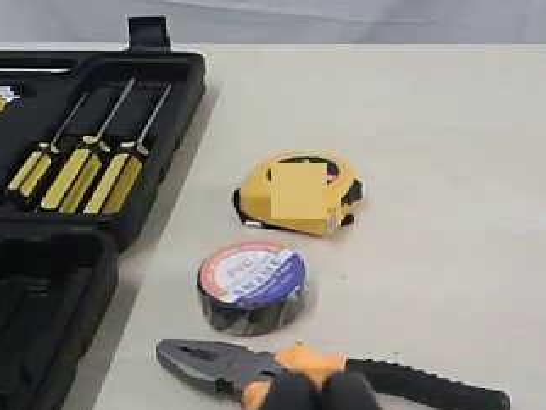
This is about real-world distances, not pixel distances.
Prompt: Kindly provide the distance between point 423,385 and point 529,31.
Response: 82.6 cm.

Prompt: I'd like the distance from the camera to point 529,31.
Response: 108.0 cm.

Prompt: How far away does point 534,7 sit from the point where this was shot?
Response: 106.2 cm.

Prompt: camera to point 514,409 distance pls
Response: 35.8 cm.

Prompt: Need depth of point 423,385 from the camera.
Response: 35.9 cm.

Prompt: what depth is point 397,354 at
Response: 38.9 cm.

